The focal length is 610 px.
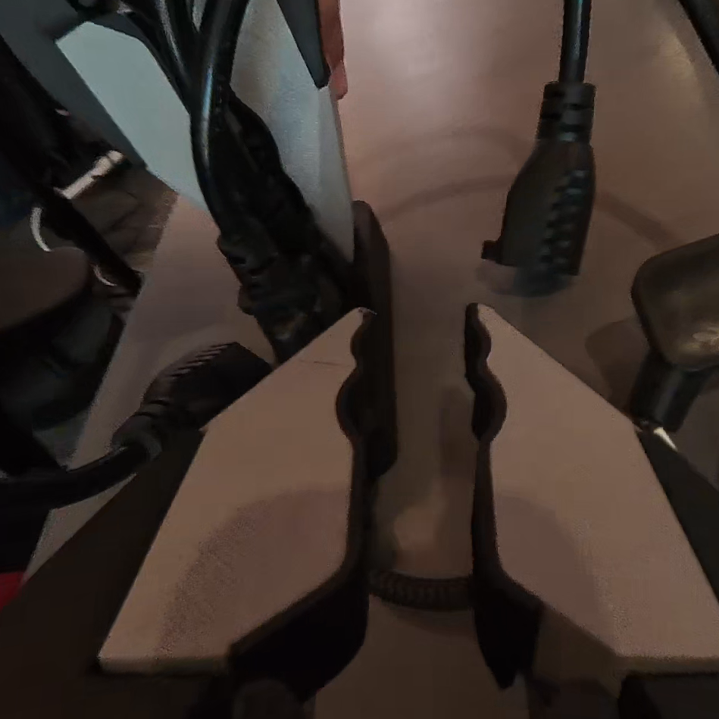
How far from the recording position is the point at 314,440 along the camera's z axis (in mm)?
93

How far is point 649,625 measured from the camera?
63mm

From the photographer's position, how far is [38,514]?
40.2 centimetres

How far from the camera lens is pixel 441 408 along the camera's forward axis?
20.9 cm

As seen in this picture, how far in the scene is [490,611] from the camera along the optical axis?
0.238ft

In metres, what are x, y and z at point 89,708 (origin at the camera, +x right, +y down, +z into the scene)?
(-0.025, 0.034, 0.061)

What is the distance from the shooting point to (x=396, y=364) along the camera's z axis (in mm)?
228

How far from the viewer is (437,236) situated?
26.2 centimetres

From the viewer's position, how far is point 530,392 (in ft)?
0.33

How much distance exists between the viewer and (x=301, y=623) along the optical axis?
0.07 meters
